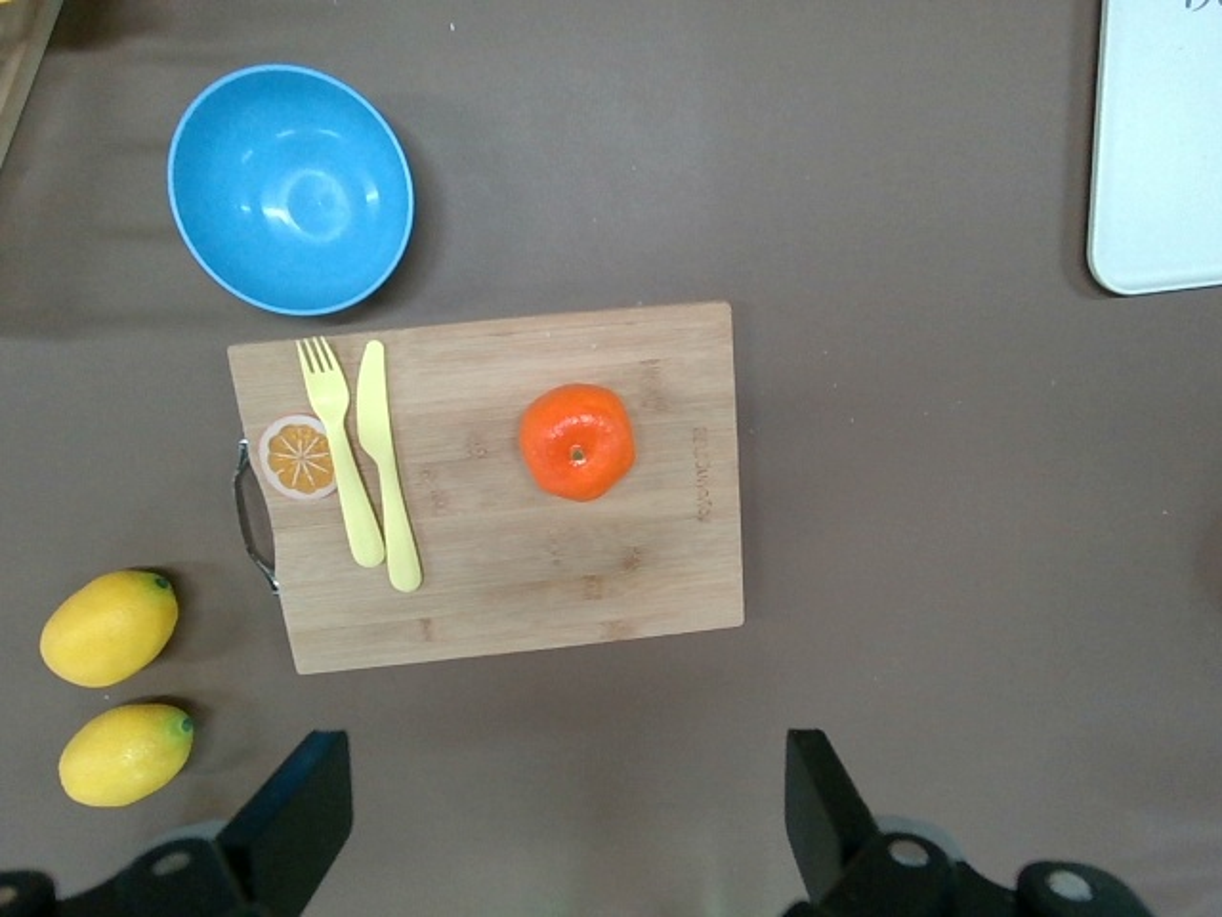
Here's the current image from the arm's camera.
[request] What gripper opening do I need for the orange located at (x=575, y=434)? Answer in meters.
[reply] About 0.069 meters.
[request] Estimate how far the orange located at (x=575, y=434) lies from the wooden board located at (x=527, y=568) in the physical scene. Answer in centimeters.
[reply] About 12.6 centimeters.
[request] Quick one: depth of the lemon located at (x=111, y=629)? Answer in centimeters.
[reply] About 47.1 centimeters.
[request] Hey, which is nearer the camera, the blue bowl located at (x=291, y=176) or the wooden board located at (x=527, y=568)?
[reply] The blue bowl.
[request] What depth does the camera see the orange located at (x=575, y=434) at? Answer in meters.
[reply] About 0.446 meters.
